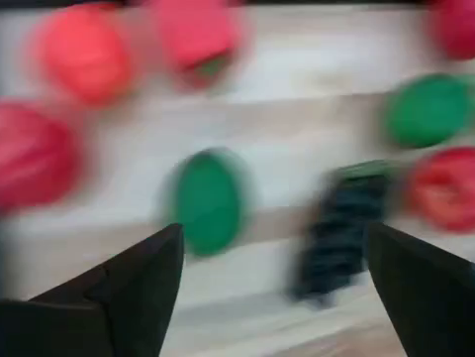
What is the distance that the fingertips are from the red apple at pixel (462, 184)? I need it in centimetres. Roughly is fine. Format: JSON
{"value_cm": 24}
